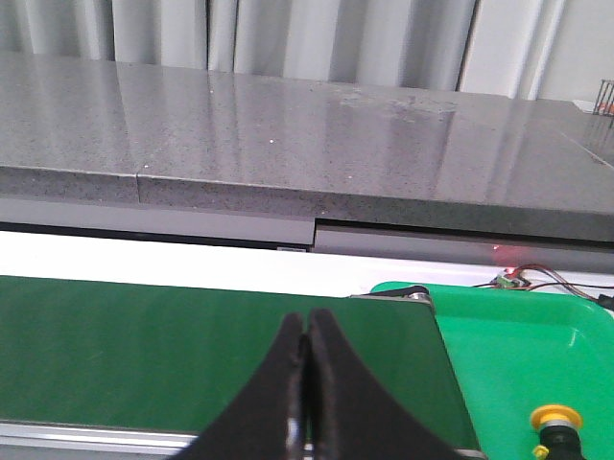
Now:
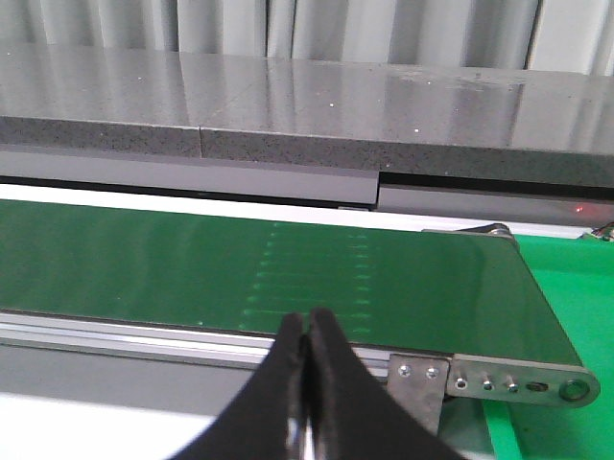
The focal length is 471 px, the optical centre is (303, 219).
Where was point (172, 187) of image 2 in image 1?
[109, 228]
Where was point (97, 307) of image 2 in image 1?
[34, 407]
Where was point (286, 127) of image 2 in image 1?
[225, 173]
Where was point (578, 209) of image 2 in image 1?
[496, 249]
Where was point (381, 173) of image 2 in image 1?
[317, 220]
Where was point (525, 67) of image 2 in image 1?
[457, 88]
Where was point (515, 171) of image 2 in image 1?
[438, 219]
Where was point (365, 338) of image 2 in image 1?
hidden
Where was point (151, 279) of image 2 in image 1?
[87, 369]
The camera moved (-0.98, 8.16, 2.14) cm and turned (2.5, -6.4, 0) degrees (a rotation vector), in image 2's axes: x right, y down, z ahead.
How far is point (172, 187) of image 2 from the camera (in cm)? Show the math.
In image 1: (109, 228)
Lens distortion: small
Corrected for the turn = (109, 228) rotated by (-2.5, 6.4, 0) degrees = (168, 248)
Disparity in y = 248 - 187 = 61 px
Pixels from centre = 248 - 219 = 29 px
Depth = (focal length * move down - pixels from centre * move ahead) / disparity = (471 * 8.16 - 29 * 2.14) / 61 = (3843.36 - 62.06) / 61 = 3781.3 / 61 = 62.0 cm
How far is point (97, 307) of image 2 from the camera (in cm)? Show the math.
In image 1: (34, 407)
Lens distortion: small
Corrected for the turn = (34, 407) rotated by (-2.5, 6.4, 0) degrees = (96, 420)
Disparity in y = 420 - 307 = 113 px
Pixels from centre = 420 - 219 = 201 px
Depth = (focal length * move down - pixels from centre * move ahead) / disparity = (471 * 8.16 - 201 * 2.14) / 113 = (3843.36 - 430.14) / 113 = 3413.22 / 113 = 30.2 cm
